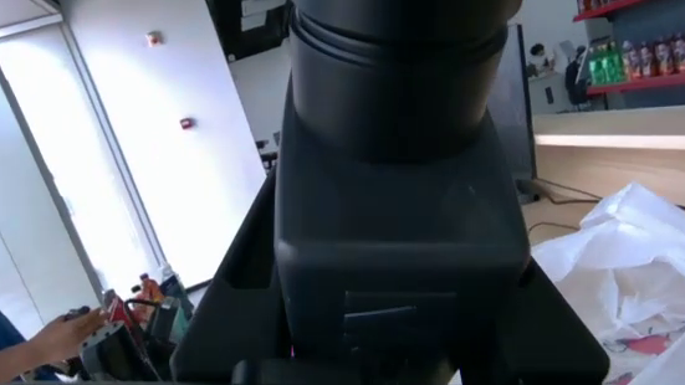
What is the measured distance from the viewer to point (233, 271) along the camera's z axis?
0.273 feet

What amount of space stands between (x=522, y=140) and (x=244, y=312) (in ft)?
2.34

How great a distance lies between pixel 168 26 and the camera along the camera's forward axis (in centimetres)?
326.6

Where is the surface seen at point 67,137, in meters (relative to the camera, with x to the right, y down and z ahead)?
(-2.147, -0.433, 3.140)

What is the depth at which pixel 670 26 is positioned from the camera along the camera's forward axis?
1.75 metres

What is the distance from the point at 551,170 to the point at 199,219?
3082mm

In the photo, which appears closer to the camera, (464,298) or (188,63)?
(464,298)

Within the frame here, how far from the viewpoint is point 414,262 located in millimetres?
61

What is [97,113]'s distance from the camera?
319.1 cm

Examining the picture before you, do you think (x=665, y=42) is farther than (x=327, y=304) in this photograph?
Yes

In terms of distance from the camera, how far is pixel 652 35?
5.984ft

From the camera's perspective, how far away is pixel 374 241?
0.06 meters

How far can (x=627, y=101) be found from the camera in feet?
6.29

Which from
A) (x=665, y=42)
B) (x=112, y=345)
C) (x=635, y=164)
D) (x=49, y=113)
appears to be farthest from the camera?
(x=49, y=113)

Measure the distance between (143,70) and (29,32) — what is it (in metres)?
0.85

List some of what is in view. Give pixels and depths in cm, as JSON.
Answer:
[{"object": "bottle", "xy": [683, 55], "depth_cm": 160.4}]

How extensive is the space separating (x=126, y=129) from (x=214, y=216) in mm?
995

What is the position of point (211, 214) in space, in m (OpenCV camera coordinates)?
(-1.105, 0.187, 3.468)
